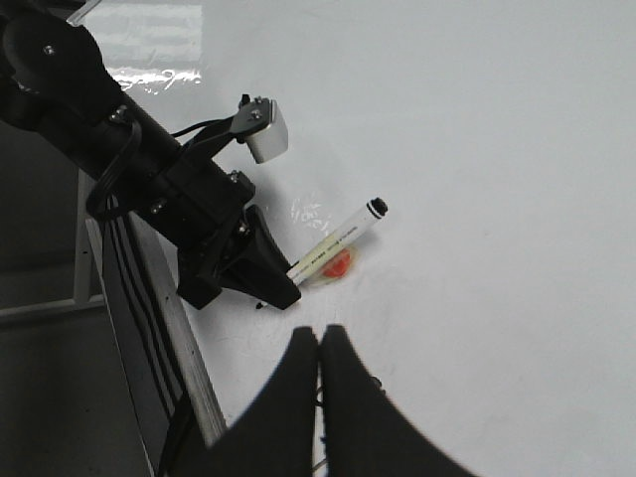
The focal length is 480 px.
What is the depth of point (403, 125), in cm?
41.4
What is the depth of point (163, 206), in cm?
32.7
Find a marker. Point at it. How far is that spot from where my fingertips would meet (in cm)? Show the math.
Where the fingertips would meet: at (324, 360), depth ≈ 11.7 cm
Marker: at (333, 249), depth ≈ 37.9 cm
Forward = object depth − fingertip depth = 37.9 − 11.7 = 26.2 cm
Right of the fingertips ≈ 0.8 cm
Down from the fingertips ≈ -1.5 cm
Total distance = √(forward² + right² + down²) = √(26.2² + 0.8² + (-1.5)²) = 26.3 cm
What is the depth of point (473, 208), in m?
0.362
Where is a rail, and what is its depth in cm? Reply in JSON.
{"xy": [190, 378], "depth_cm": 39.3}
